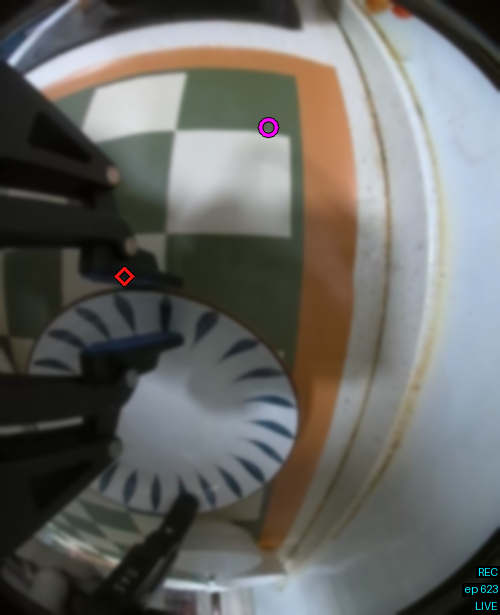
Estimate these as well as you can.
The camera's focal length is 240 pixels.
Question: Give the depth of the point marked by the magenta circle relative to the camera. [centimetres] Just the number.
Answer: 12.9

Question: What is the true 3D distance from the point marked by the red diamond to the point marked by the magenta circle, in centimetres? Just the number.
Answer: 14.2

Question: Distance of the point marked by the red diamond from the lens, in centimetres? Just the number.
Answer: 8.0

